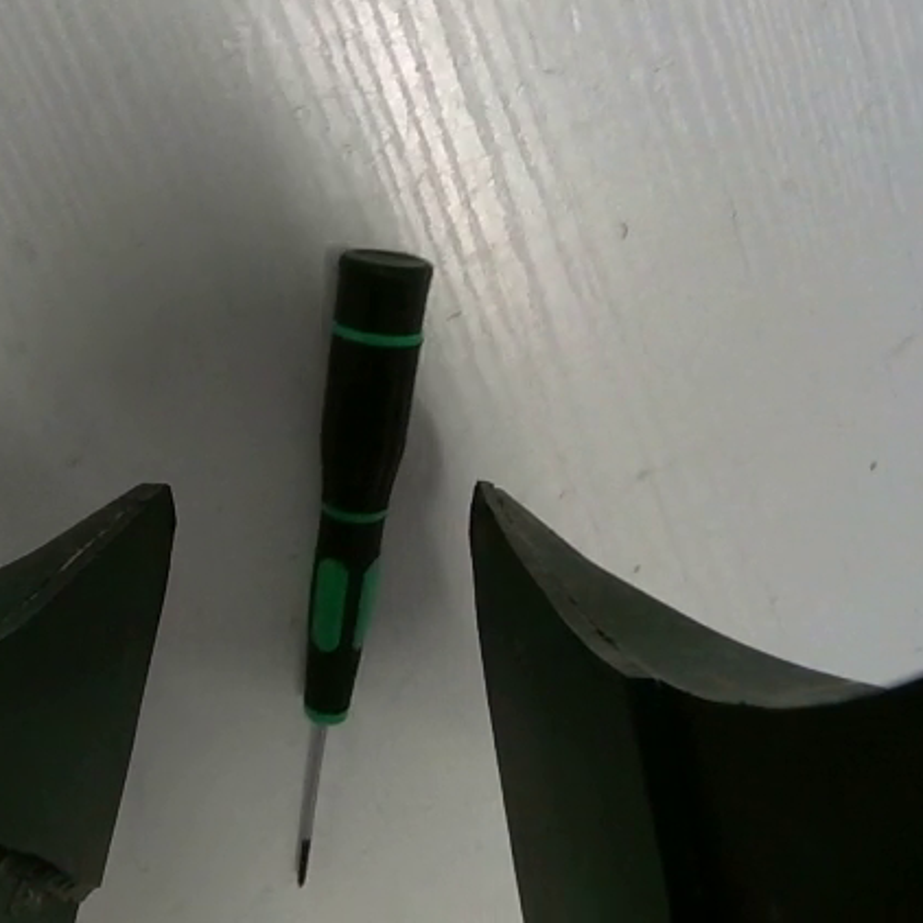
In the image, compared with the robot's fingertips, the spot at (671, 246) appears higher.
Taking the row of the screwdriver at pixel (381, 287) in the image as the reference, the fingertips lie below it.
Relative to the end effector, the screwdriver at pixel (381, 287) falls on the right.
